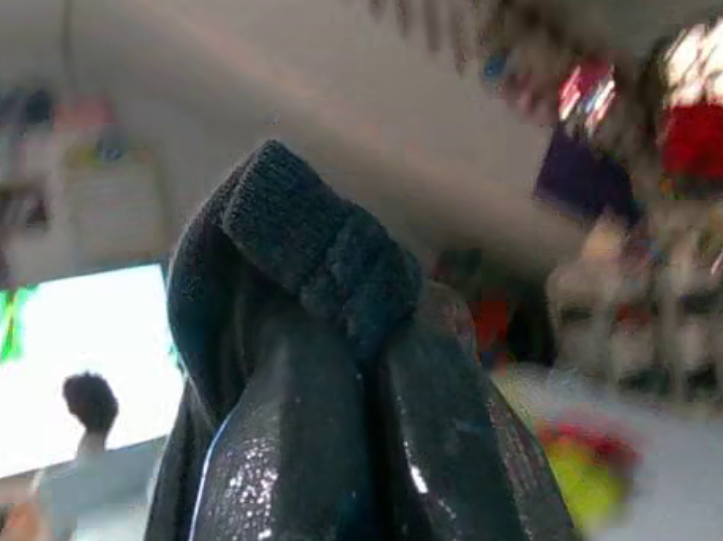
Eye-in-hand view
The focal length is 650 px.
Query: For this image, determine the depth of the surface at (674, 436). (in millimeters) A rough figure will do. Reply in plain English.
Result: The camera sees the surface at (674, 436) at a depth of 951 mm.
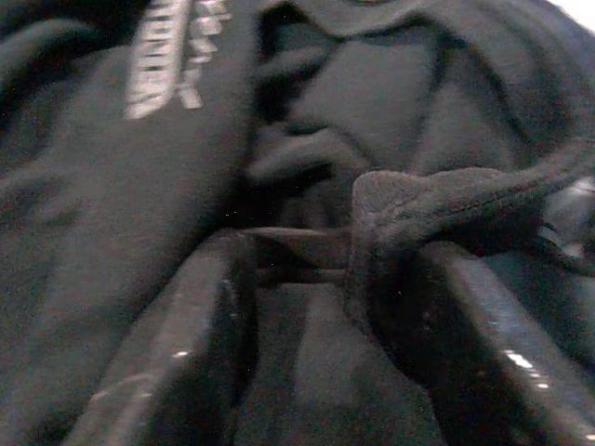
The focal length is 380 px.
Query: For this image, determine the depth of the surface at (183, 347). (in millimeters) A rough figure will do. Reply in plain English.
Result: The camera sees the surface at (183, 347) at a depth of 56 mm.
